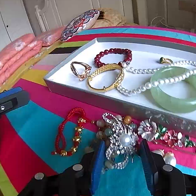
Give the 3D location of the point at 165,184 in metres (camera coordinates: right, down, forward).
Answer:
(0.037, 0.050, 0.055)

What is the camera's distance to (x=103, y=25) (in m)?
0.879

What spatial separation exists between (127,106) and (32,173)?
0.149 metres

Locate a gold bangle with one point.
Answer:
(105,76)

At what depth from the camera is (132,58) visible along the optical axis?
0.239m

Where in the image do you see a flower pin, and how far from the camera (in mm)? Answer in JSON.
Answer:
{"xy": [162, 132], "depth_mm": 115}

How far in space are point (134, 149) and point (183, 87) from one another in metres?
0.114

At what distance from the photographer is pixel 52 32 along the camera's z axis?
4.385ft

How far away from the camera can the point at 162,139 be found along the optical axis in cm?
11.3

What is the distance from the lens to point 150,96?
160 mm

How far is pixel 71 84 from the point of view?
0.233 m

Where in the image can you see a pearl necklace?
(142,87)

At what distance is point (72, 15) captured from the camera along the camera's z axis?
1259 millimetres

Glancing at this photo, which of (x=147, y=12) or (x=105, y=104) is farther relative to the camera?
(x=147, y=12)

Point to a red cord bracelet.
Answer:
(67, 132)

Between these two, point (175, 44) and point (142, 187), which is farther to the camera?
point (175, 44)

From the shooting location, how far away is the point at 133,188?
0.305 ft

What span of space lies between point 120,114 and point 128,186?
83 mm

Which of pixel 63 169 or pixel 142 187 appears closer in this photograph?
pixel 142 187

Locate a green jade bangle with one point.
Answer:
(179,89)

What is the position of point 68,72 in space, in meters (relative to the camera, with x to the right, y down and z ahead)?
(-0.062, -0.055, 0.264)

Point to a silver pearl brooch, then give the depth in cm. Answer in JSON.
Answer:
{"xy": [121, 141], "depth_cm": 11.2}

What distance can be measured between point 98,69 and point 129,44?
0.327 feet
